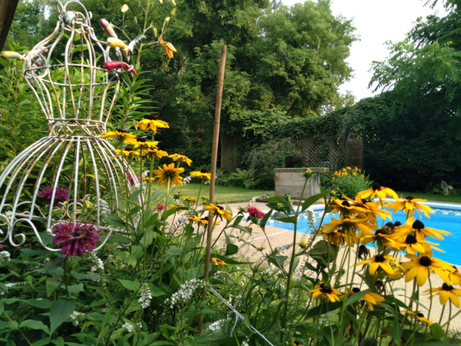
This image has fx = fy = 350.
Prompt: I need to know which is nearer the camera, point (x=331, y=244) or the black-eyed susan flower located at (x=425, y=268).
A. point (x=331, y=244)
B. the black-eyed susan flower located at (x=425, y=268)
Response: B.

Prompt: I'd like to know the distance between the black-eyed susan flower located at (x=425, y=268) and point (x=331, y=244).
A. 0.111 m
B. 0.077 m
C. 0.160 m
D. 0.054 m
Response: C.

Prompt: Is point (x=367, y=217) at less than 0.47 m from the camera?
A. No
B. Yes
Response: A.

